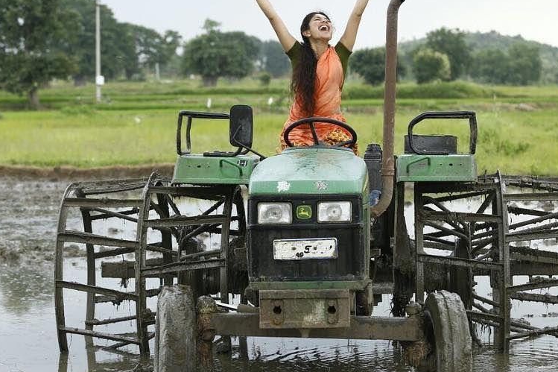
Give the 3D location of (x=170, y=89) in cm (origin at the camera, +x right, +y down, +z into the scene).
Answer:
(-781, -700, 7555)

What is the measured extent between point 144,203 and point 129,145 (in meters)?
19.3

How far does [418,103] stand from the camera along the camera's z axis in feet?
162

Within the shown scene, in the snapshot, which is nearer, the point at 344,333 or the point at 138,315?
the point at 344,333

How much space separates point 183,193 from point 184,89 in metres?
67.8

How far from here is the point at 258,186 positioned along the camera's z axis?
5.95 metres

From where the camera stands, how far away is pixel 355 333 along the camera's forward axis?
6.14 meters

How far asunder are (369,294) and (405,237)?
1183 mm

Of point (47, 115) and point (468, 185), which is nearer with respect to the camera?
point (468, 185)

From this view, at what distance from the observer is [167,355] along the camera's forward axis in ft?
20.5

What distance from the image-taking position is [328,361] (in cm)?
772

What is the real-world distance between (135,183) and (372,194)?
9.16 feet

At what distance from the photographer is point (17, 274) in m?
11.3

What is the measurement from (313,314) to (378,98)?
185ft

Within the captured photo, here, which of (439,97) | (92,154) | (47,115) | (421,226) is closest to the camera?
(421,226)

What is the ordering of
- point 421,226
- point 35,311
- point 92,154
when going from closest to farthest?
point 421,226 < point 35,311 < point 92,154

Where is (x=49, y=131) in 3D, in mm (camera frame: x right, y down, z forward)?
(-7004, -1661, 31967)

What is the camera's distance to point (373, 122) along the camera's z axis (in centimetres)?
3101

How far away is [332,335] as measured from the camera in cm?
611

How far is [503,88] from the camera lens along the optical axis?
72.0 meters

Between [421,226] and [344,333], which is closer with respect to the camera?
[344,333]

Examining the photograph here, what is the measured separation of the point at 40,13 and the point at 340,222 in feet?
191

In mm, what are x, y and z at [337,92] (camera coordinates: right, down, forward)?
(395, -634, 7098)
